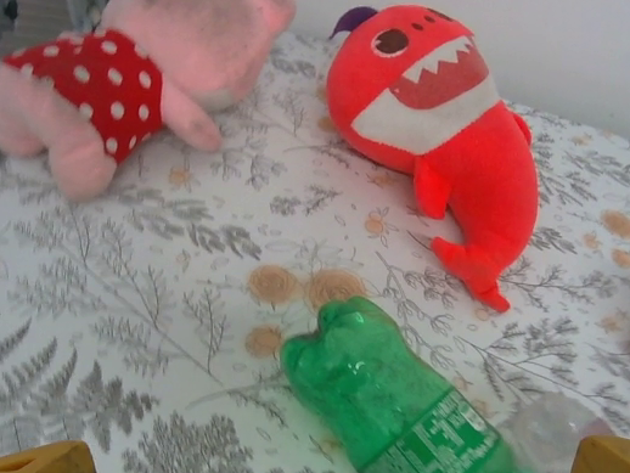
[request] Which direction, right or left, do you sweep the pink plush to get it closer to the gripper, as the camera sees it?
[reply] right
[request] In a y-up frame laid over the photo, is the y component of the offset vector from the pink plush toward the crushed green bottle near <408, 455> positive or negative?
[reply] negative
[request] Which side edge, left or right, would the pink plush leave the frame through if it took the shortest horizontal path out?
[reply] left
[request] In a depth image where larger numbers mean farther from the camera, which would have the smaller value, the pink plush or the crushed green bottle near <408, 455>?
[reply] the crushed green bottle
